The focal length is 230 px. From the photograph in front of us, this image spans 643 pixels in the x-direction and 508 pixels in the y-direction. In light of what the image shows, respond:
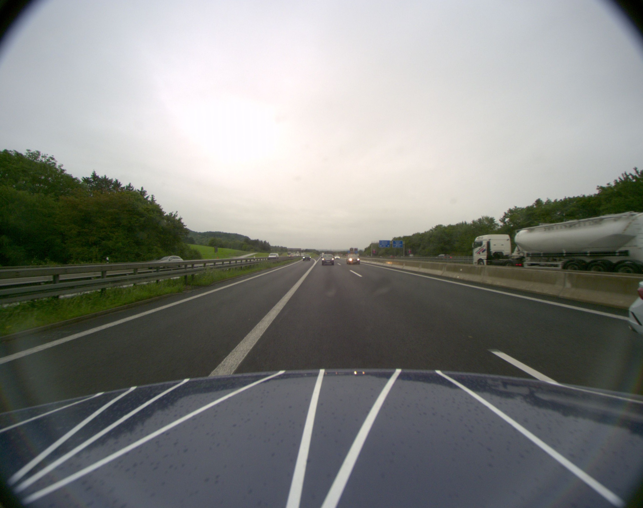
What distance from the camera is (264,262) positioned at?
27.2 metres

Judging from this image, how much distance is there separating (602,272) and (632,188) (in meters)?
51.6

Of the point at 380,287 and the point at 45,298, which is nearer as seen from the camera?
the point at 45,298

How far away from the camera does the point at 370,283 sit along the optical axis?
12.6 m

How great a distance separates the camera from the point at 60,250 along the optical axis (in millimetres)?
29720

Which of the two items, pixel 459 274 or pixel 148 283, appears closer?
pixel 148 283

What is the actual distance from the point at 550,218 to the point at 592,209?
220 inches

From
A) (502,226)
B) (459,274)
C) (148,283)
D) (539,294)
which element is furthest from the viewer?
(502,226)

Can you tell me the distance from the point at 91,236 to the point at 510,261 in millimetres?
44267

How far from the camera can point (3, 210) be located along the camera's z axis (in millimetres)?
24580

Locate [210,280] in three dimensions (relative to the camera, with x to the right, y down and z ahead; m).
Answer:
(-6.39, 1.37, 12.89)

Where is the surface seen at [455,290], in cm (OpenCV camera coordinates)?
(559, 144, 949)

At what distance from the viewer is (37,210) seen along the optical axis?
1055 inches

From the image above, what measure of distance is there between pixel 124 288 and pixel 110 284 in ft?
1.61

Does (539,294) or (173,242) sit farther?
(173,242)

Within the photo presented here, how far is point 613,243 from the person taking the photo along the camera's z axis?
41.8 feet

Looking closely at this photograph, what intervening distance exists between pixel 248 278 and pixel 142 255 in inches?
861

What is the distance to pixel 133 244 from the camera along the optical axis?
28.4m

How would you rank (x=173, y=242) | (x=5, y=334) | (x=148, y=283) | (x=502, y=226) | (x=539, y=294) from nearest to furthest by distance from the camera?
1. (x=5, y=334)
2. (x=539, y=294)
3. (x=148, y=283)
4. (x=173, y=242)
5. (x=502, y=226)

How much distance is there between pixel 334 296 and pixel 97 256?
29833 millimetres

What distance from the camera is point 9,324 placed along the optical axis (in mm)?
4748

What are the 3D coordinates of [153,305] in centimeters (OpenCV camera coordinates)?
(-621, 181, 828)

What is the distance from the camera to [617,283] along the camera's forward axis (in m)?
3.46
